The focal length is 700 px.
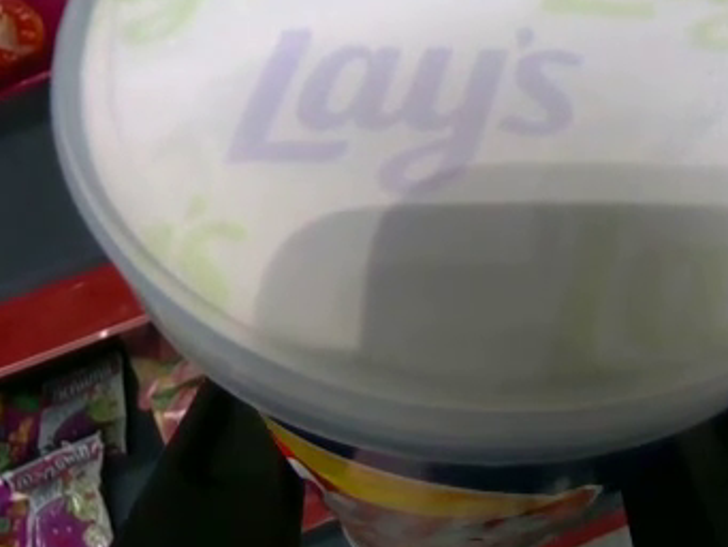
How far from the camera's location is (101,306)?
379mm

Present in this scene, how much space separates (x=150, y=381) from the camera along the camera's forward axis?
31.27 inches

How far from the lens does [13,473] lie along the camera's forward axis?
0.75 metres

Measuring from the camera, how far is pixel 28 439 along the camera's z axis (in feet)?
2.61

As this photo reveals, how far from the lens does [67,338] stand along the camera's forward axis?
1.260 ft

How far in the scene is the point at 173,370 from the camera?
2.568 ft

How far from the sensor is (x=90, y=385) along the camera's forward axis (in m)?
0.83

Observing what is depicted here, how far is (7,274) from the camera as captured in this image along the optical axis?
386 mm

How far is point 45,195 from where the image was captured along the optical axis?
1.379 feet
